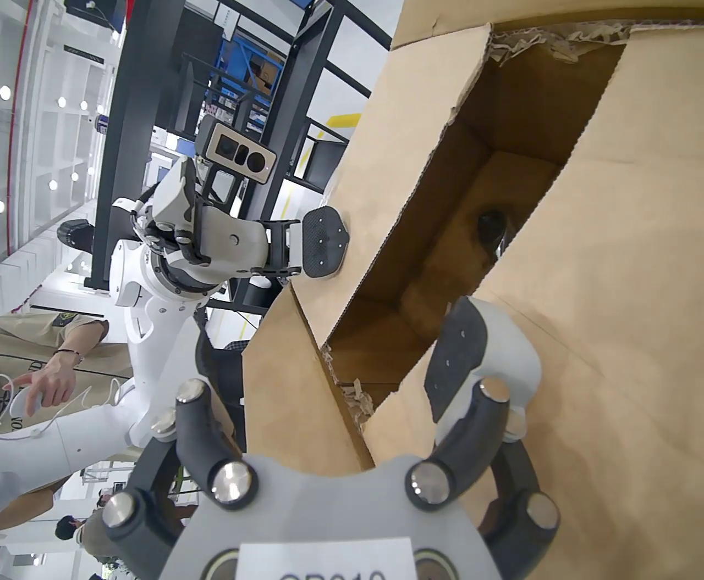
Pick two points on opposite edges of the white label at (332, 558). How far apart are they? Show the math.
Actual size ≈ 3.2 cm
Endpoints: (238, 558), (413, 558)
Apparent size = 413 − 238 = 175 px
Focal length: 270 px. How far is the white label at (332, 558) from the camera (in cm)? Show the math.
Depth = focal length × actual size ÷ apparent size = 270 × 3.2 ÷ 175 = 4.9 cm
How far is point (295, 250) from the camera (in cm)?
22.8
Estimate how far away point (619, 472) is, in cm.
6.8
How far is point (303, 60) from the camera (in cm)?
63.2
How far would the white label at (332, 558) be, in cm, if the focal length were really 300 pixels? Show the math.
Depth = focal length × actual size ÷ apparent size = 300 × 3.2 ÷ 175 = 5.5 cm
